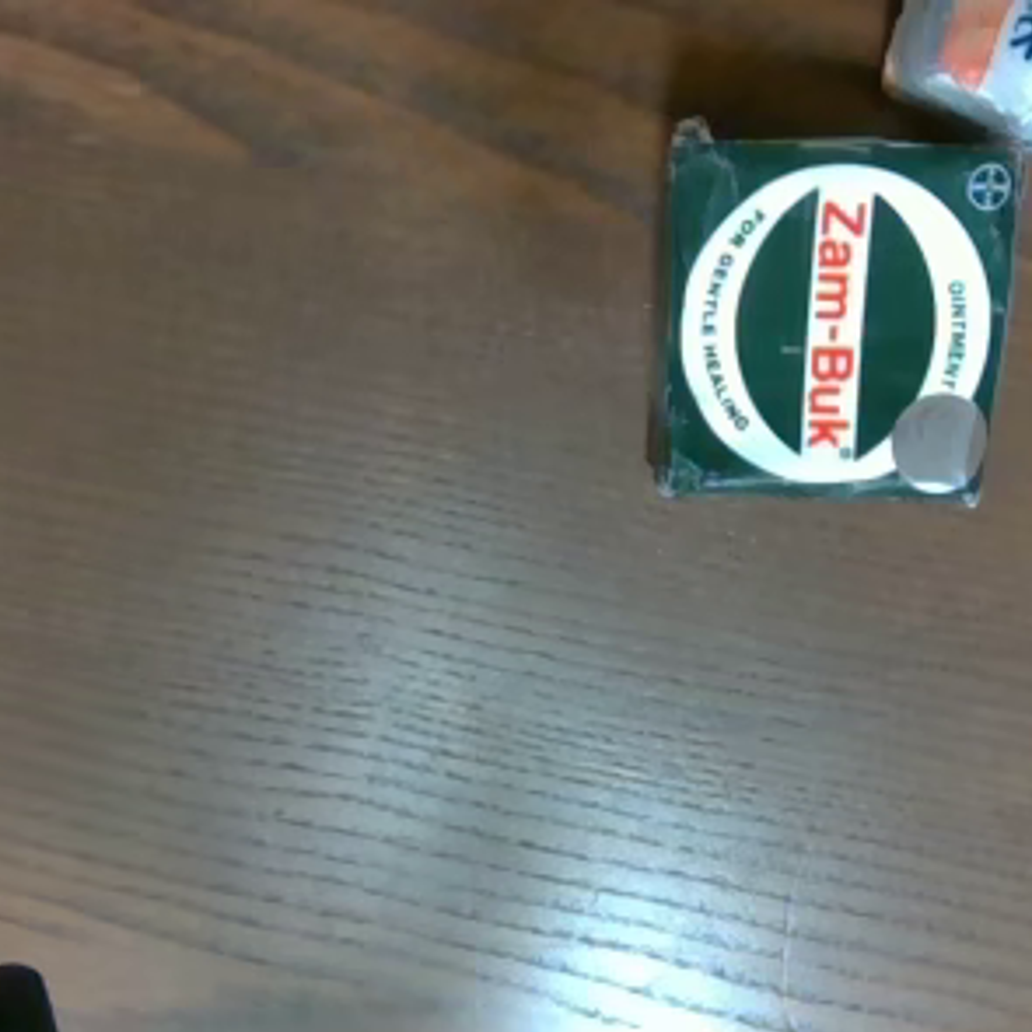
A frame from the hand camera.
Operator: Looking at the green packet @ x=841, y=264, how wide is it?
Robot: about 5.9 cm
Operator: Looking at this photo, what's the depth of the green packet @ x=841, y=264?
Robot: about 20.0 cm
